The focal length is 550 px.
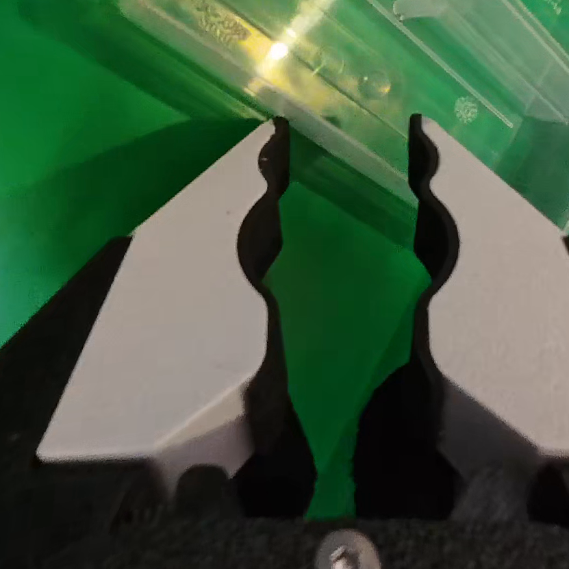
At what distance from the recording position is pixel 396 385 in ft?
0.652

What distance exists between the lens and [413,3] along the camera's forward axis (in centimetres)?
14.8

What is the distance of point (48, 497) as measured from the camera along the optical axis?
6.7 cm

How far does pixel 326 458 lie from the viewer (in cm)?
20.3

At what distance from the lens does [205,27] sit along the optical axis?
13.7 centimetres

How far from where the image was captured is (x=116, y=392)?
7.6 cm

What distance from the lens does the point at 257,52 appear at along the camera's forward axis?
0.473ft
